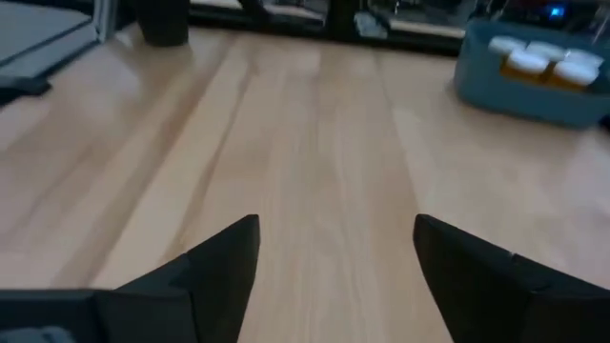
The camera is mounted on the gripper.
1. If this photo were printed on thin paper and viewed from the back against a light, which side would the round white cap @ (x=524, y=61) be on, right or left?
left
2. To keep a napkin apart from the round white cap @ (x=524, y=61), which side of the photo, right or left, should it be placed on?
left
